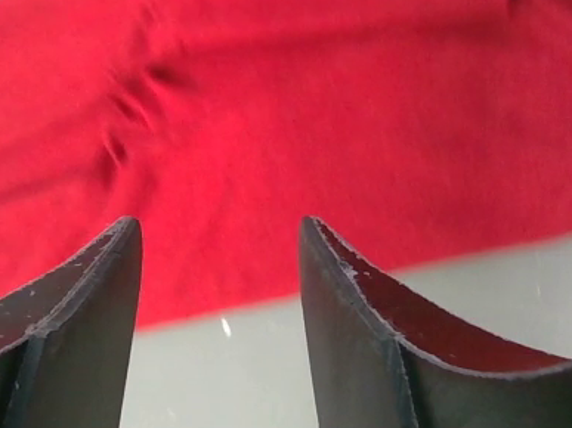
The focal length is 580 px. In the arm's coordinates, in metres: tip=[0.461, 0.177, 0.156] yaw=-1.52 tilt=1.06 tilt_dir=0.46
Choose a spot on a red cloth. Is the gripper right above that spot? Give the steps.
Red cloth: at (278, 55)
Where the gripper would land: (386, 209)
Offset right in the picture ≈ -0.050 m
Offset up in the picture ≈ 0.073 m
Picture right, in the arm's axes = (cos(yaw), sin(yaw)) = (cos(-1.52), sin(-1.52)) = (0.051, -0.999)
Picture up, in the arm's axes = (-sin(yaw), cos(yaw)) = (0.999, 0.051)
Move = offset right × picture right + offset up × picture up = -0.050 × (0.051, -0.999) + 0.073 × (0.999, 0.051) = (0.070, 0.054) m
Goal = tip + move = (0.461, 0.177) + (0.070, 0.054) = (0.531, 0.231) m
Length of the move = √(0.070² + 0.054²) = 0.088 m
Lined up (within 0.02 m)? 0.088 ≥ 0.02, so no
